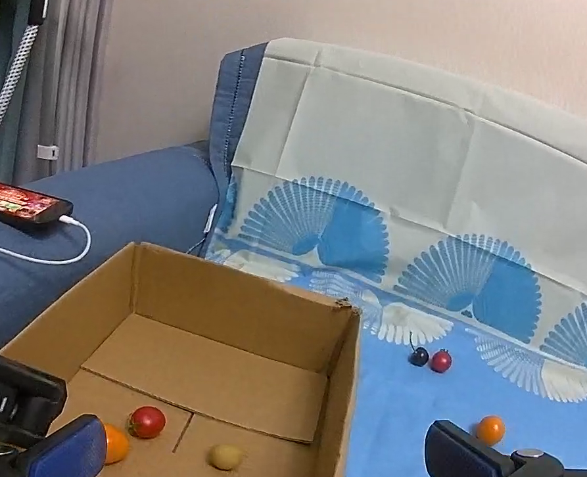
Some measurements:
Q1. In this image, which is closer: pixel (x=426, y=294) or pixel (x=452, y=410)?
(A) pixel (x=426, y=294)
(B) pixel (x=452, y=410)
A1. B

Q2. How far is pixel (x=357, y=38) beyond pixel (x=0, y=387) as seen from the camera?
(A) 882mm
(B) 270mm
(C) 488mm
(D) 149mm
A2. A

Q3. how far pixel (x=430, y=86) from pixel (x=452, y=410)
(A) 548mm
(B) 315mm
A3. A

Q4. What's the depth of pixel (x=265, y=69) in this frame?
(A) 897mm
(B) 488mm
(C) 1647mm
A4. A

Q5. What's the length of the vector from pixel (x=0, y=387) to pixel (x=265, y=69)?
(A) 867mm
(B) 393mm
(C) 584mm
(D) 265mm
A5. A

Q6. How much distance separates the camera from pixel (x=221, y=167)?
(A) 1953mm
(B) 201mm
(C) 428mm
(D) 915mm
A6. D

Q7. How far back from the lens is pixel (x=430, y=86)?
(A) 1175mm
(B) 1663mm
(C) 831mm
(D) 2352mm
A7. C

